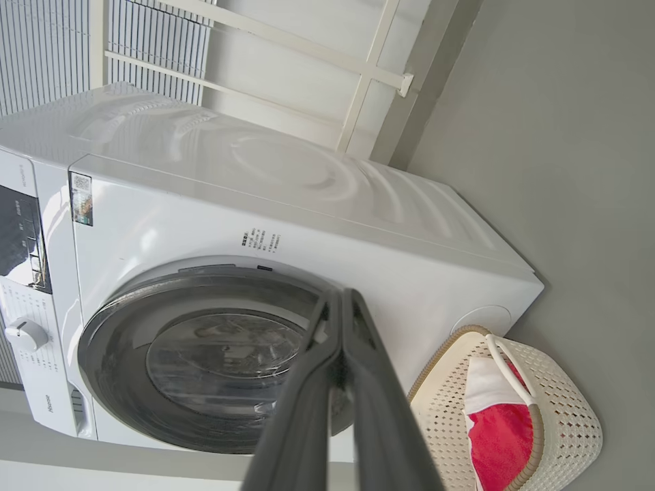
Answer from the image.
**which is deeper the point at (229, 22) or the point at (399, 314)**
point at (229, 22)

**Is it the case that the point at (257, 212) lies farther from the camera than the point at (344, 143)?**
No

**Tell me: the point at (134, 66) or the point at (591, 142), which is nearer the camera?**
point at (591, 142)

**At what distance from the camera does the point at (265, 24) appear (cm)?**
111.6

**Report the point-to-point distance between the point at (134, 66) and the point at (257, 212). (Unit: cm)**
113.7

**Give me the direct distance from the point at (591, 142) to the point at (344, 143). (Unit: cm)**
86.7

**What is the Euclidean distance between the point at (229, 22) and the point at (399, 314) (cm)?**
107.5

